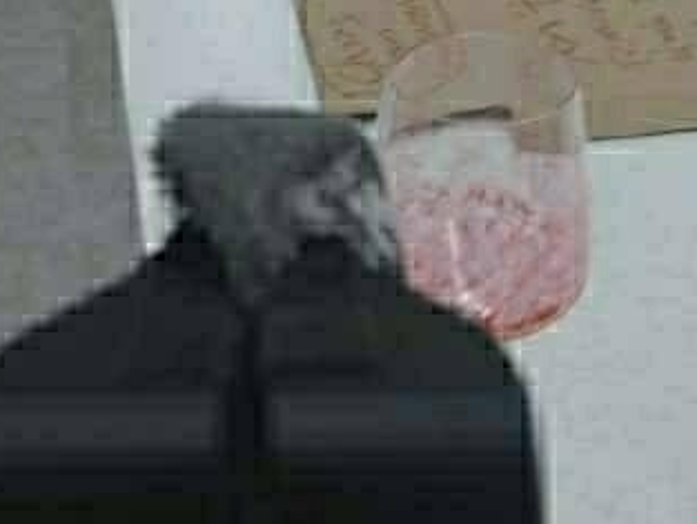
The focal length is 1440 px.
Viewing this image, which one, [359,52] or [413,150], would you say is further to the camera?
[359,52]

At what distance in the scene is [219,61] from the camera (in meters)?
0.869

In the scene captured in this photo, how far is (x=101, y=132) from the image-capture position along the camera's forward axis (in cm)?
238.3

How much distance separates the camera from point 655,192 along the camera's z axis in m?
0.747

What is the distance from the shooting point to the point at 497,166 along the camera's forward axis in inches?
16.80

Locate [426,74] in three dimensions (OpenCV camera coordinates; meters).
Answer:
(0.025, -0.061, 0.462)

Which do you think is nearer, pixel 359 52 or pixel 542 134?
pixel 542 134

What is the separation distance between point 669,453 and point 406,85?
0.736 feet

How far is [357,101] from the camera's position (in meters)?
0.816

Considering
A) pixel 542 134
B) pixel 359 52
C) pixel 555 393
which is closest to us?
pixel 542 134

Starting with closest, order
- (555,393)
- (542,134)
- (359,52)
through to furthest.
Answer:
(542,134) → (555,393) → (359,52)

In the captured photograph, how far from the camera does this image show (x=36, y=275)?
6.805 ft

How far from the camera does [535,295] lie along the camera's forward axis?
0.445 metres

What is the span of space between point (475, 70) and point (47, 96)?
2099 mm

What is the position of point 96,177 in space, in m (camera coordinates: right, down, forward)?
(-0.402, -0.134, 2.278)

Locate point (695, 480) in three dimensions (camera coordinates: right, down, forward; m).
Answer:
(0.139, 0.087, 0.585)

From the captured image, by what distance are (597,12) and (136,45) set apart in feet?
0.949

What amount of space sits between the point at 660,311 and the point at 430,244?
0.260 meters

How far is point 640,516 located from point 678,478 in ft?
0.090

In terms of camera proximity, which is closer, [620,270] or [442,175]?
[442,175]

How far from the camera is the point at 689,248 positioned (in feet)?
2.325

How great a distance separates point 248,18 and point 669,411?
0.420 meters

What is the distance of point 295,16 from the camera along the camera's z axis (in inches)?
35.91
